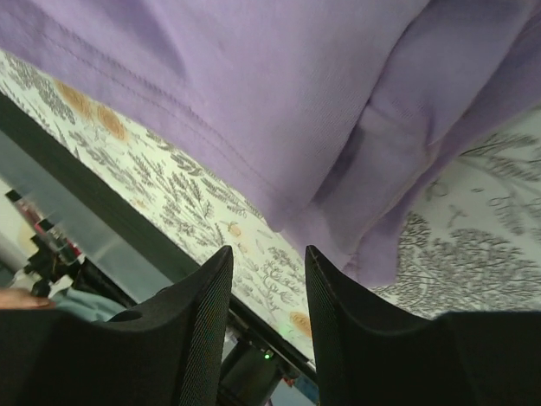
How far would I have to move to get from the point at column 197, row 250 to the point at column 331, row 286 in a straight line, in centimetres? 23.7 cm
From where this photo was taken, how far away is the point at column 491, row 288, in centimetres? 13.7 cm
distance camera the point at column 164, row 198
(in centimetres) 28.1 cm
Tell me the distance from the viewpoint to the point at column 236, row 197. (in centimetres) 21.1 cm
